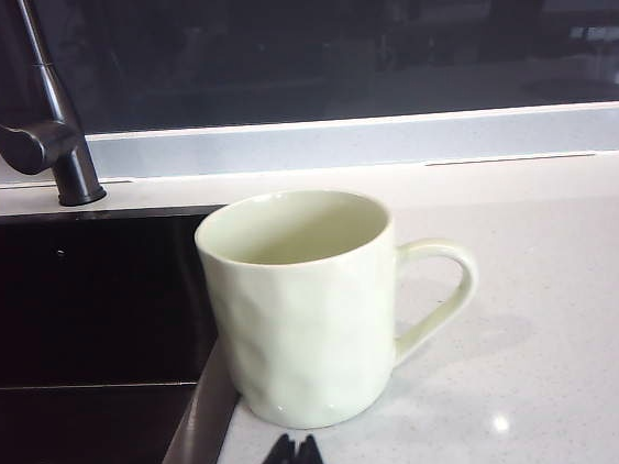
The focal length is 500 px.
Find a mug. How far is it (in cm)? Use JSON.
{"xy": [301, 319], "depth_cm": 20.5}
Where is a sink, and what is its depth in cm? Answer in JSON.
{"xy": [86, 308], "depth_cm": 51.3}
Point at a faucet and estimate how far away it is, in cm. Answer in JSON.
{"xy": [54, 132], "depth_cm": 49.9}
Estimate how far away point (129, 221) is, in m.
0.48
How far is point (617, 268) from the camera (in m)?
0.35
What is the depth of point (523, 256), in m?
0.38
